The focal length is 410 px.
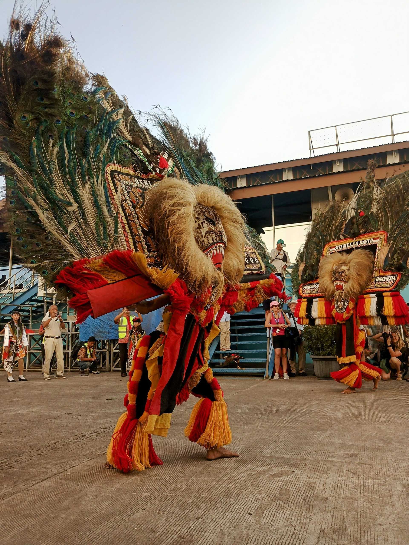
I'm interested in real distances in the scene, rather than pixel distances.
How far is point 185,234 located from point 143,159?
4.42 ft

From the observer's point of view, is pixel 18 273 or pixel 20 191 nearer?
pixel 20 191

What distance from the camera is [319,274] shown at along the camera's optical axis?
686 cm

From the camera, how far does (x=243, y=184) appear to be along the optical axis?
557 inches

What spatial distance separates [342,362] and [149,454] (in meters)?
4.09

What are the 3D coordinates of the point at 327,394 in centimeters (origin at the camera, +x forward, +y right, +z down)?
(601, 179, 179)

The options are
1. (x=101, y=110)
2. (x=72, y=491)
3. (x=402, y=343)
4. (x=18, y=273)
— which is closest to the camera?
(x=72, y=491)

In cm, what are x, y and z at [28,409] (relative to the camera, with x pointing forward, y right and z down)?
(532, -227, 176)

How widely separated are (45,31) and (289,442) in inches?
196

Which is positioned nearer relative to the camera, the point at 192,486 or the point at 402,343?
the point at 192,486

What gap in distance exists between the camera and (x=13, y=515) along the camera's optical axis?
2.07 m

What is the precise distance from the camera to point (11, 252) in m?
14.0

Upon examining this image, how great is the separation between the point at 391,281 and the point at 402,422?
272 centimetres

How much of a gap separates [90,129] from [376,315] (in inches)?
187

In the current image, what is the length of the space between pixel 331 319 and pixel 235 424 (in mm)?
3205

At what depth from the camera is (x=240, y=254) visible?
3.24 m

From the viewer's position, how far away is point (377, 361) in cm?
870

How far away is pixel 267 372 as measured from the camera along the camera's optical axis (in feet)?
28.3

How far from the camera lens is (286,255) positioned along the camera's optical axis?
1098cm

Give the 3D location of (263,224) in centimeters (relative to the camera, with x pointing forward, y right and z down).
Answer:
(1628, 234, -191)

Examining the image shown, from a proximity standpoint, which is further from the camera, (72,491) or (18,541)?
(72,491)

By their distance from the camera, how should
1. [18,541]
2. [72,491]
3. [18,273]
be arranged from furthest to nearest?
1. [18,273]
2. [72,491]
3. [18,541]

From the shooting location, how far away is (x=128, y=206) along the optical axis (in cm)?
311
